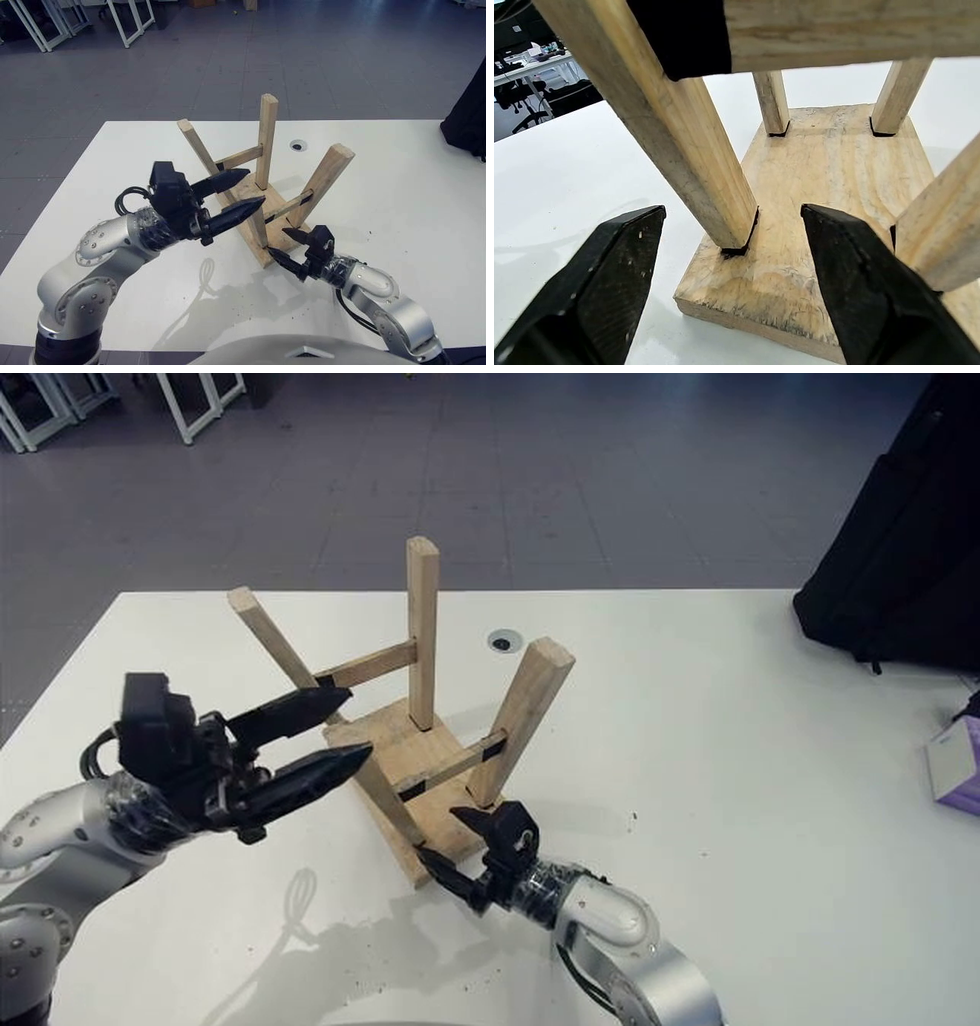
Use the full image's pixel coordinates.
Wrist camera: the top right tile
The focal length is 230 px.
Which of these is closer to the viewer: the seat board at (828, 174) or the spot at (814, 249)?
the spot at (814, 249)
What's the distance between the spot at (726, 271) and the spot at (705, 317) (centimetres)? A rough figure will do.
around 3 centimetres
Please tell me the depth of the spot at (705, 317) as seen from the camera. Report lengths in centimetres. A rough figure will do.
around 12 centimetres
